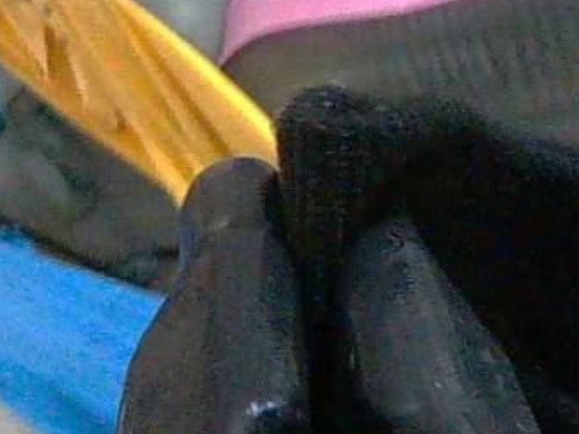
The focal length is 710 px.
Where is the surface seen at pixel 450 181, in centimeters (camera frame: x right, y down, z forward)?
(2.0, -0.4, 8.5)

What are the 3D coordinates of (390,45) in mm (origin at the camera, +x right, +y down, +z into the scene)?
(115, -197, 790)

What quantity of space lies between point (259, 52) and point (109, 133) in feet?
0.683

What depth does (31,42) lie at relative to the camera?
76.2 cm

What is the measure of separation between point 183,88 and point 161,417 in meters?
0.703

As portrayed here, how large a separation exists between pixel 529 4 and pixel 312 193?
0.736m

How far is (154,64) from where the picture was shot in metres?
0.715

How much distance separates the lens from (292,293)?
0.065 m

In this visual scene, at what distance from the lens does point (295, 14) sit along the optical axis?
2.679ft

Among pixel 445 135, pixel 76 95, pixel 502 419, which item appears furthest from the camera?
pixel 76 95

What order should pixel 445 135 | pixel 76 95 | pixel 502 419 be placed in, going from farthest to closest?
pixel 76 95 > pixel 445 135 > pixel 502 419

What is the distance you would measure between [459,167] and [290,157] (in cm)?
2.5

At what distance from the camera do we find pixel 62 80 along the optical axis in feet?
2.618

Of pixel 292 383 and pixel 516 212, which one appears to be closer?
pixel 292 383

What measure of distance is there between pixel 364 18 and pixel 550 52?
0.675ft

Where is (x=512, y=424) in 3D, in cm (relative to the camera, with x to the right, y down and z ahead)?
(1.7, 1.6, 5.6)

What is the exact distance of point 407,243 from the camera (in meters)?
0.069

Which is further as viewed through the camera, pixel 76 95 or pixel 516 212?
pixel 76 95

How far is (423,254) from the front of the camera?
6.8cm

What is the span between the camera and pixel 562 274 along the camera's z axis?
4.05 inches

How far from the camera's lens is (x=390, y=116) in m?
0.074

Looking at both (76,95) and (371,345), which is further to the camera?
(76,95)
